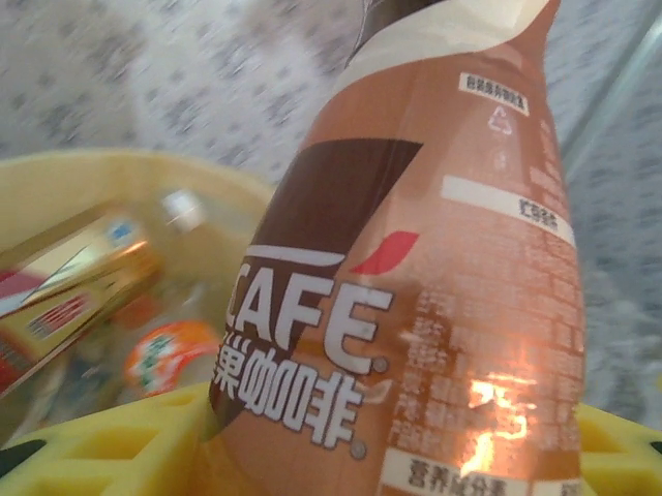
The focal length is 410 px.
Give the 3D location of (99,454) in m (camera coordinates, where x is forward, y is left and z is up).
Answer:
(0.061, 0.036, -0.031)

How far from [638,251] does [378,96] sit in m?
0.87

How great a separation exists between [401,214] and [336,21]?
1.519 feet

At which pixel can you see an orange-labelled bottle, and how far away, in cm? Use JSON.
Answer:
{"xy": [166, 357], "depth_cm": 23.1}

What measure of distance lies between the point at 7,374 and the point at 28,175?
0.416 feet

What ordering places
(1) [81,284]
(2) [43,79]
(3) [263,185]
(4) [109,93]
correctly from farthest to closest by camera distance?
1. (4) [109,93]
2. (2) [43,79]
3. (3) [263,185]
4. (1) [81,284]

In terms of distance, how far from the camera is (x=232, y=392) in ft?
0.19

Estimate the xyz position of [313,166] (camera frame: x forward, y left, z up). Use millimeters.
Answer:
(63, 3, 13)

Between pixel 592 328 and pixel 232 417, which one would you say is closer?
pixel 232 417

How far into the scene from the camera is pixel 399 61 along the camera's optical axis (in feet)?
0.20

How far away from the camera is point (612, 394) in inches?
22.07

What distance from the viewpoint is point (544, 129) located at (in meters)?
0.06

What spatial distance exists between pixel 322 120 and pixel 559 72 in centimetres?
73.4

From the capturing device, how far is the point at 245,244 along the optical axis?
1.031 feet

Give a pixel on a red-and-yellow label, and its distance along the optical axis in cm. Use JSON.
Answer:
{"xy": [72, 300], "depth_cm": 24.3}

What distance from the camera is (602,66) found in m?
0.68

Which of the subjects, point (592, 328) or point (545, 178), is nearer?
point (545, 178)

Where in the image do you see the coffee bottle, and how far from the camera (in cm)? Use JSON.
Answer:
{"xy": [434, 258], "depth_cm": 5.1}

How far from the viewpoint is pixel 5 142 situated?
0.40 metres

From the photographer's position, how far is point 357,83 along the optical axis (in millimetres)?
66
